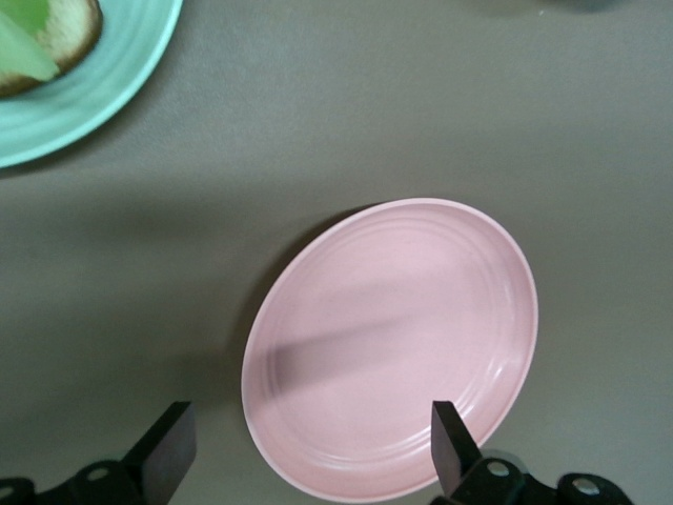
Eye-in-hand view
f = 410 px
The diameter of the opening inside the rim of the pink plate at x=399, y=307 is 18.9 centimetres.
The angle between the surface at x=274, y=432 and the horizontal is 43°.
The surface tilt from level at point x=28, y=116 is 22°.
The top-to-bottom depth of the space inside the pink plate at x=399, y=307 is 2.4 centimetres.
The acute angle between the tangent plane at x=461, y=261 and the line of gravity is 71°.
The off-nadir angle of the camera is 24°.
